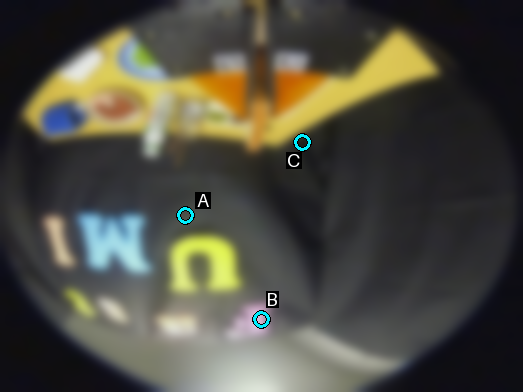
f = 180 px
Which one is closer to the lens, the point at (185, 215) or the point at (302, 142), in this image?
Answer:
point at (185, 215)
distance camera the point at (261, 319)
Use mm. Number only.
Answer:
736
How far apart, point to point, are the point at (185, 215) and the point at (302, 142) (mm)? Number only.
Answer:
694
